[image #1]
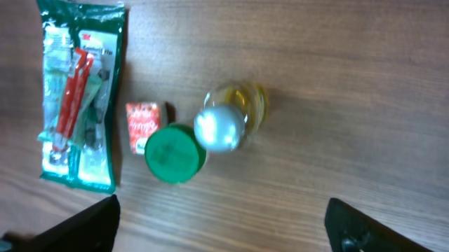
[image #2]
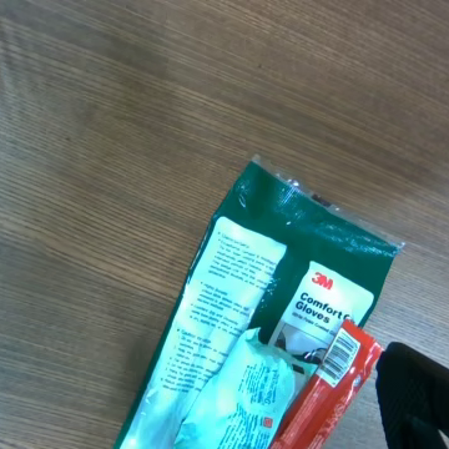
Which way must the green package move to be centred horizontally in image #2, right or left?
left

